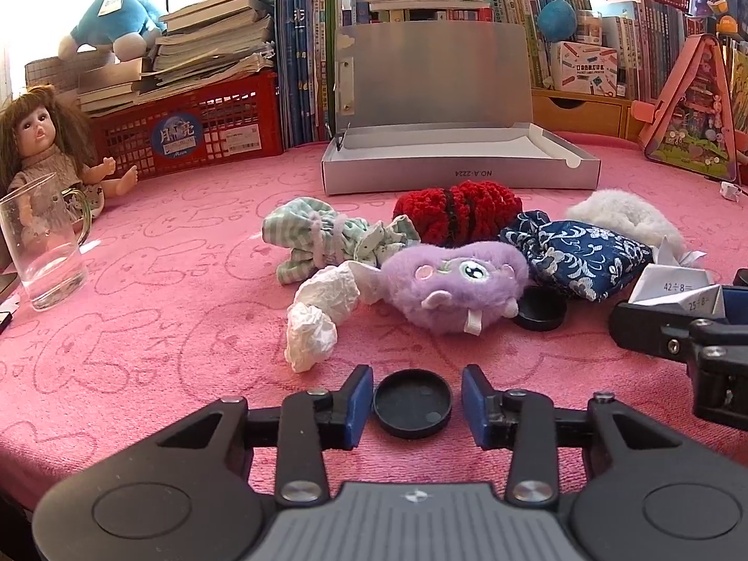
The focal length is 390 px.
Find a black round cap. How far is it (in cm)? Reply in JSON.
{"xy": [411, 399], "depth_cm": 15.3}
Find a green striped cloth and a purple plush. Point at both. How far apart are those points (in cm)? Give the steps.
Green striped cloth: at (309, 227), depth ≈ 22.2 cm
Purple plush: at (466, 288), depth ≈ 17.7 cm
Gap in the image plane ≈ 9.2 cm
Depth gap = 22.2 - 17.7 = 4.5 cm
Straight-line distance = √(gap in the image plane² + depth gap²) = √(9.2² + 4.5²) = 10.2 cm
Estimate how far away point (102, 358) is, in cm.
17.7
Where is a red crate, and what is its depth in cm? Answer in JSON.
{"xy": [228, 121], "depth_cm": 54.3}
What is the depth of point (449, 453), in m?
0.141
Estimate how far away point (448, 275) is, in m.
0.183
